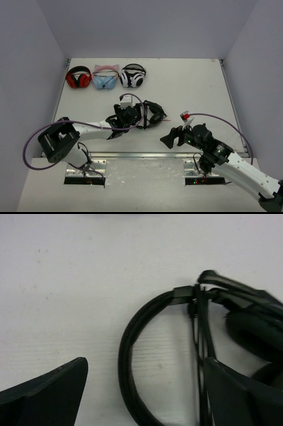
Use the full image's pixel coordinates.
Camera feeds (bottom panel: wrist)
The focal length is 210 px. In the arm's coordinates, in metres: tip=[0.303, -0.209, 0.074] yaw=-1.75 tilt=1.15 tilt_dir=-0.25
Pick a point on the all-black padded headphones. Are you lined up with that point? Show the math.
All-black padded headphones: at (264, 332)
Spot straight below the gripper: (135, 372)
Error right in the picture ≈ 0.113 m
Error up in the picture ≈ 0.033 m
Picture right, in the arm's axes = (cos(yaw), sin(yaw)) = (cos(-1.75), sin(-1.75)) = (-0.178, -0.984)
Picture up, in the arm's axes = (-sin(yaw), cos(yaw)) = (0.984, -0.178)
Move = error right · picture right + error up · picture up = 0.113 · (-0.178, -0.984) + 0.033 · (0.984, -0.178) = (0.012, -0.117) m
New position = tip + move = (0.303, -0.209) + (0.012, -0.117) = (0.315, -0.326) m
Distance to move = √(0.012² + (-0.117)²) = 0.118 m
Lined up (within 0.02 m)? 0.118 ≥ 0.02, so no
